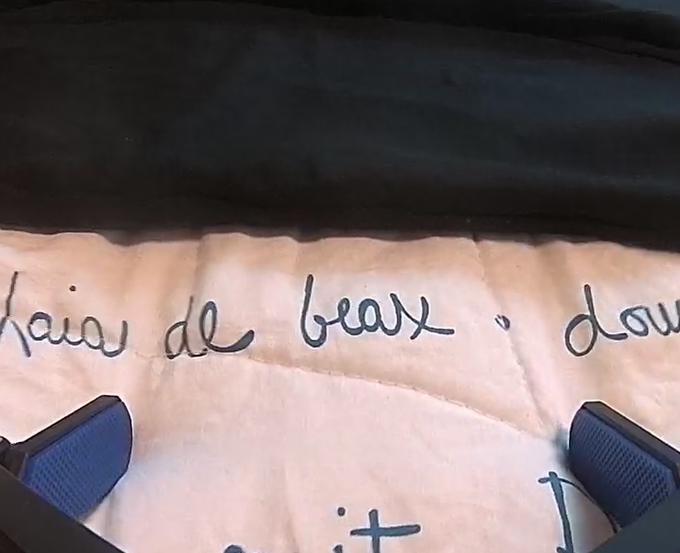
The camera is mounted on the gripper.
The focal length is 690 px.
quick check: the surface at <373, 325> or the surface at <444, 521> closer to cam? the surface at <444, 521>
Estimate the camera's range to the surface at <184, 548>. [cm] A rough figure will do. 13 centimetres
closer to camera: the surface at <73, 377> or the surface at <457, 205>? the surface at <73, 377>
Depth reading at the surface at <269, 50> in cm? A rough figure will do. 26 centimetres
